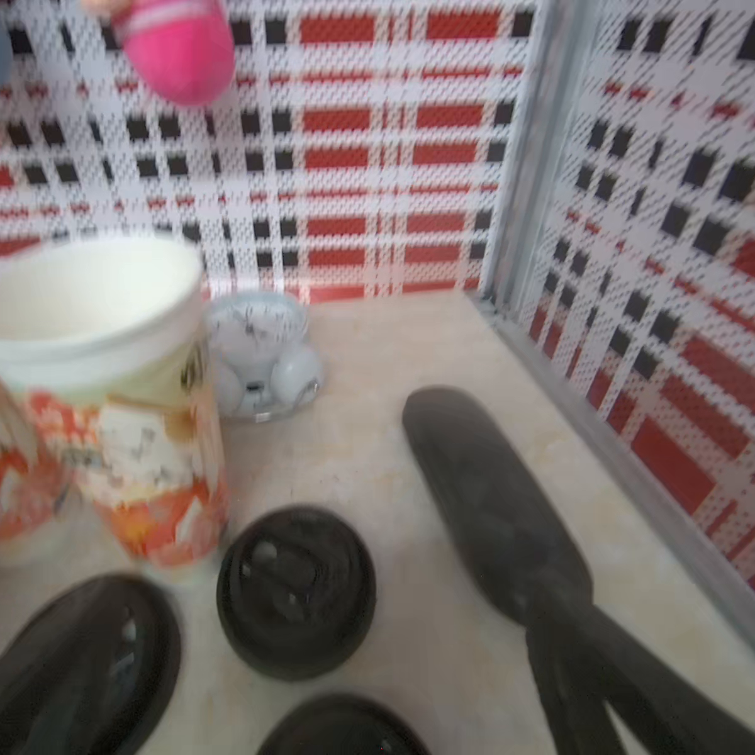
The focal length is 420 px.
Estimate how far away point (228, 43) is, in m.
0.31
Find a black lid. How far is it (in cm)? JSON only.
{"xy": [297, 575], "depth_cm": 23.4}
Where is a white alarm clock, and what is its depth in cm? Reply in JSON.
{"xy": [268, 375], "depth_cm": 33.6}
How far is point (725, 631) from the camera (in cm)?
22.5
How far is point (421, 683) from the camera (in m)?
0.21
